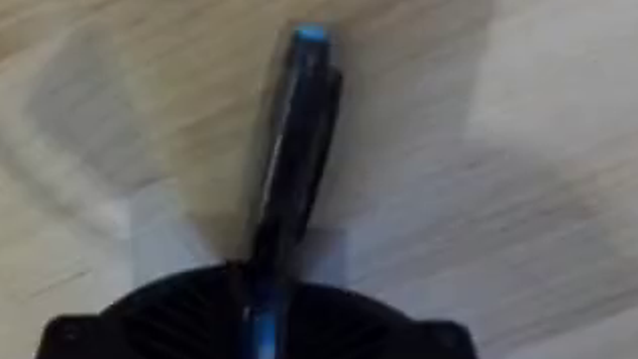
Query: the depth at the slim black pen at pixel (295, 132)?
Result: 0.191 metres
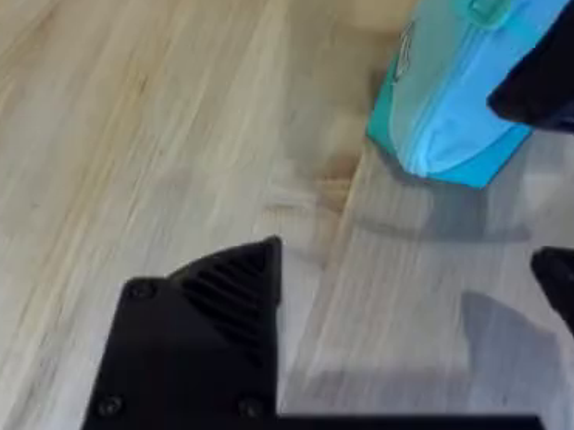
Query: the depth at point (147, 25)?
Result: 0.376 metres
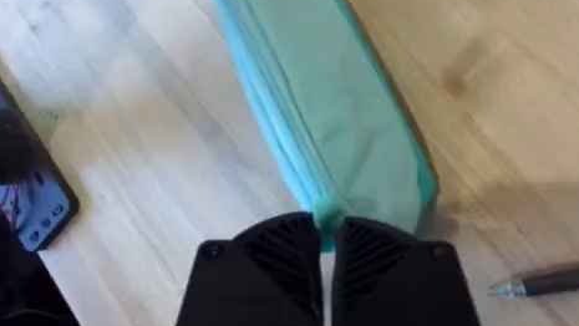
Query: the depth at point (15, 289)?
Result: 1.621 metres
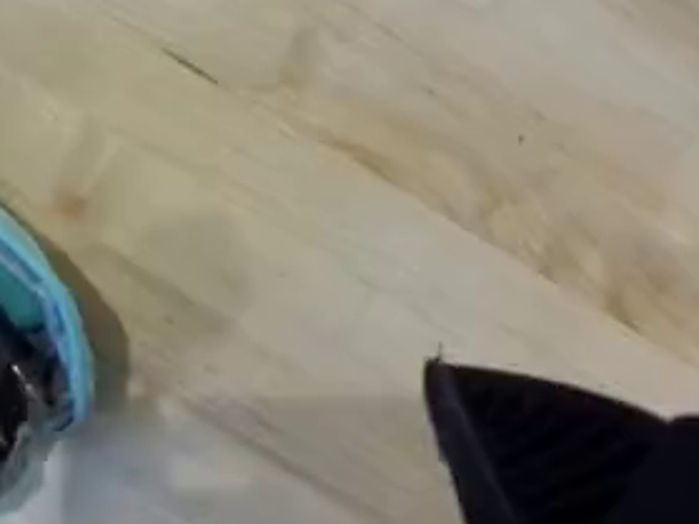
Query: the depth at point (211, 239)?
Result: 0.411 metres
